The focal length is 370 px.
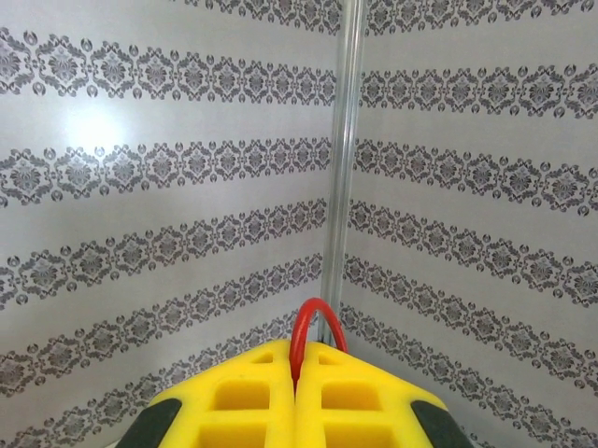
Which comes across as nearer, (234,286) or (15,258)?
(15,258)

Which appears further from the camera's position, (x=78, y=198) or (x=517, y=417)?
(x=517, y=417)

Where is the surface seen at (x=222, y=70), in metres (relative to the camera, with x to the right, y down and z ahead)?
(-0.114, -0.256, 0.597)

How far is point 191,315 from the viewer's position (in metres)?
0.68

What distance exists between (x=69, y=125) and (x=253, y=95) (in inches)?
11.74

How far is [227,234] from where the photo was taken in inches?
27.05

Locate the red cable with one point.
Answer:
(313, 301)

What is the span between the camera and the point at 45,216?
48.1cm

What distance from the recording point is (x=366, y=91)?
0.75 m

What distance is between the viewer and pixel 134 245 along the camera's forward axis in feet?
1.88

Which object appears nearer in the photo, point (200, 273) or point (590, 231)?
point (590, 231)

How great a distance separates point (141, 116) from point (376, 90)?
451 millimetres

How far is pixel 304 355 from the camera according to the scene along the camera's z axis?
8.2cm

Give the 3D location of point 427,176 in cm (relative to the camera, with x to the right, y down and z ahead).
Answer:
(25.3, -9.4, 68.8)

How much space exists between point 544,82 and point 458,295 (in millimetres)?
379

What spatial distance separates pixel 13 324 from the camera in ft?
1.60

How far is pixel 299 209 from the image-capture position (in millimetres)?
796

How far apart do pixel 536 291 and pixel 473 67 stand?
1.239 feet
